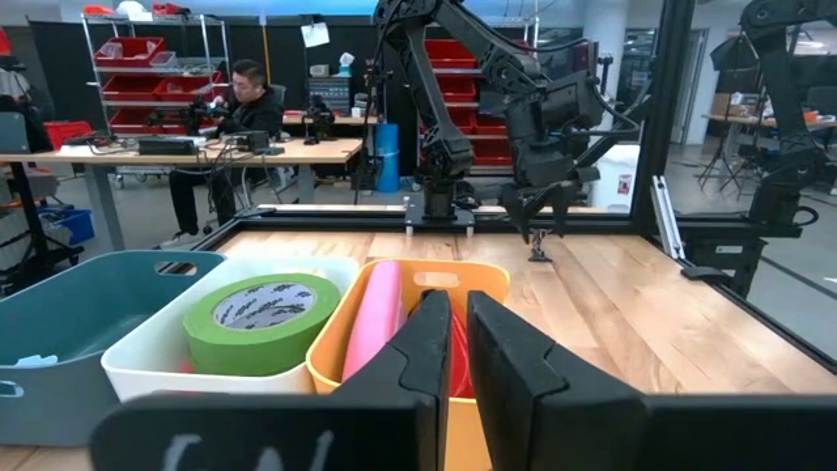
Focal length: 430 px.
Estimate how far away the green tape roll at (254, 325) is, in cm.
30.6
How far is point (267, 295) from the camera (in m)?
0.360
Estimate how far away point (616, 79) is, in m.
3.611
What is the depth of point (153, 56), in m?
3.655
